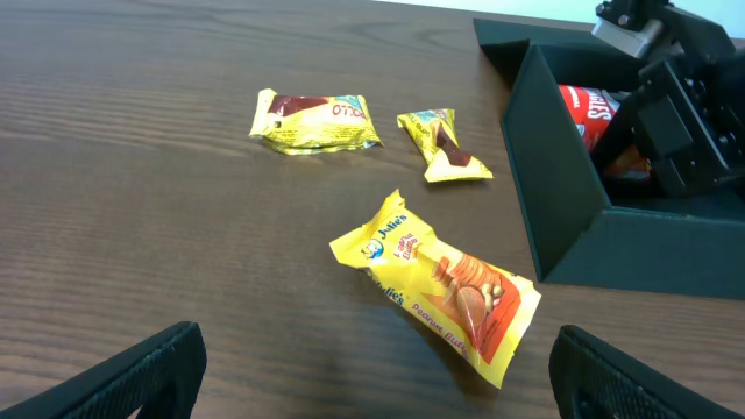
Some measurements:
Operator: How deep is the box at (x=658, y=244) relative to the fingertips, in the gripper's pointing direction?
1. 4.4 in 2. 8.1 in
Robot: 1
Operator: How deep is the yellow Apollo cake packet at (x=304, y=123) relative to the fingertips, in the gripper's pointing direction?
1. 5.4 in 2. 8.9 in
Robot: 2
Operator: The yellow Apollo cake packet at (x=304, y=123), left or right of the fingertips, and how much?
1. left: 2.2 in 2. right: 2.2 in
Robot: 1
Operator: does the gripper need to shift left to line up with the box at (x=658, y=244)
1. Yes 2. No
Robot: 2
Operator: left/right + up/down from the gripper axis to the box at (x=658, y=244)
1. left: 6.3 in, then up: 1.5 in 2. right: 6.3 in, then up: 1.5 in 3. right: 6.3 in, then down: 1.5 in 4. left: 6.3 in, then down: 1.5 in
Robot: 3
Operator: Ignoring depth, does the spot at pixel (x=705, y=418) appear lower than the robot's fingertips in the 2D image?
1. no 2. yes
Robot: 2
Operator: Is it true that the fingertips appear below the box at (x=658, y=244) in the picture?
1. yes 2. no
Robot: 1
